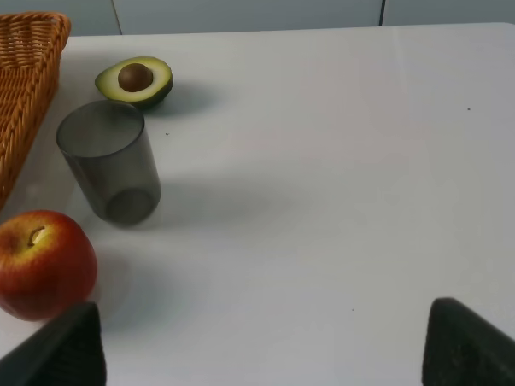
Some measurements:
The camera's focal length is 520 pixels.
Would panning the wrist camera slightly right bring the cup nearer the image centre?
No
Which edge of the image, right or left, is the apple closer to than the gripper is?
Left
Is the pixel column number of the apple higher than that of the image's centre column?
No
